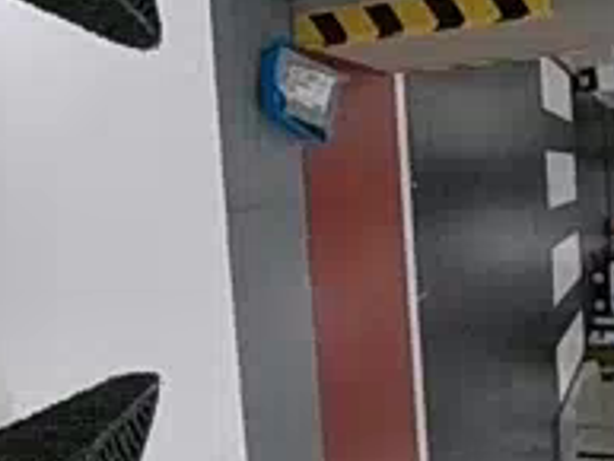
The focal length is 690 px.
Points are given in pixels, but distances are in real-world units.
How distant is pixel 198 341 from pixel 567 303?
23.983 feet

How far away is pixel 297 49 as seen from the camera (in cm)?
220.0

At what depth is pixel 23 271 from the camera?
357mm

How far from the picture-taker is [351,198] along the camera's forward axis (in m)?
2.529

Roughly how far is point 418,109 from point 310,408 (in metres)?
1.580

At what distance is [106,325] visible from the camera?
0.400 meters

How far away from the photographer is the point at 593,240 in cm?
920.8

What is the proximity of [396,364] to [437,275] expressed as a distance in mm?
672

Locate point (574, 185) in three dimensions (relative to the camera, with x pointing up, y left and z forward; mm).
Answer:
(530, -3184, 7819)

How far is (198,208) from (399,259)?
97.71 inches

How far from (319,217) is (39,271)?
1955 mm

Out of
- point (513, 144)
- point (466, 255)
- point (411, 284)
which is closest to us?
point (411, 284)

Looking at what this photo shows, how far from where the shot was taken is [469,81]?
13.162ft

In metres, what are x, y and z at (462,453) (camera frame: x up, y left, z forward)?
(-1.179, -0.829, 3.589)

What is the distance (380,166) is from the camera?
275.6 cm

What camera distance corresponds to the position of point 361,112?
2633mm

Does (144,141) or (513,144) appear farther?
(513,144)

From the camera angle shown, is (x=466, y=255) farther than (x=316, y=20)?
Yes

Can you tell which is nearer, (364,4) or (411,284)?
(364,4)

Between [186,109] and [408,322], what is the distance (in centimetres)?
261.4

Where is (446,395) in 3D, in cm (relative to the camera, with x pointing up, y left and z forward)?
(-83.0, -70.7, 341.3)

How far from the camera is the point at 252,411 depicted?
1.926 m

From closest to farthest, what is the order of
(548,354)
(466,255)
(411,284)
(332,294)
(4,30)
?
(4,30) → (332,294) → (411,284) → (466,255) → (548,354)
